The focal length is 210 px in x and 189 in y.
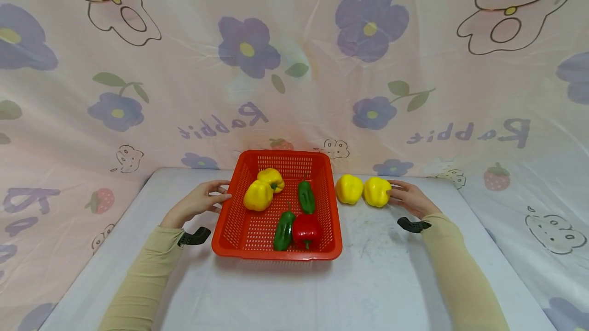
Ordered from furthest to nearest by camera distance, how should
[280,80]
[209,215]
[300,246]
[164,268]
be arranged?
[209,215] → [300,246] → [280,80] → [164,268]

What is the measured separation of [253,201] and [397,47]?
18.66 inches

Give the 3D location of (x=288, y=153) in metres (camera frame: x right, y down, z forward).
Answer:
(-0.013, -0.039, 0.635)

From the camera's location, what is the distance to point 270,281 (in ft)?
1.551

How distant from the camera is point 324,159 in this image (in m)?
0.632

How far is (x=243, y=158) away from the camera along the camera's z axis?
626mm

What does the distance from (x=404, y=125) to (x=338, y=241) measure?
34.7 centimetres

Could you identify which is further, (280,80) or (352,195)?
(352,195)

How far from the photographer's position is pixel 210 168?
73.8 centimetres

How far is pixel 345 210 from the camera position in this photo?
2.043 feet

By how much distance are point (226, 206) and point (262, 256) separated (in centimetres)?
15.5

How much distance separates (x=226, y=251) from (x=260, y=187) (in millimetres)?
192

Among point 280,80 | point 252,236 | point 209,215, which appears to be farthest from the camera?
point 209,215

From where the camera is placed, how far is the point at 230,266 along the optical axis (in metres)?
0.491

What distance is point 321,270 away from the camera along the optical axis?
49.5cm

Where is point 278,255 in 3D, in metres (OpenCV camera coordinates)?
(-0.027, 0.194, 0.414)

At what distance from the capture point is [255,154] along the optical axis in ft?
2.110

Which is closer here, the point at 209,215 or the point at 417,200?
the point at 417,200

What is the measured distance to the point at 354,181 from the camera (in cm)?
62.5

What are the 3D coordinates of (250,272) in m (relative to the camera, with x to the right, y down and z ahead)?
(-0.097, 0.270, 0.485)

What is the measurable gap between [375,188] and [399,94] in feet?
0.933

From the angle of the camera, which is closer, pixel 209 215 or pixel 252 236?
pixel 252 236

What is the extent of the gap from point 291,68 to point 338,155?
0.325 m
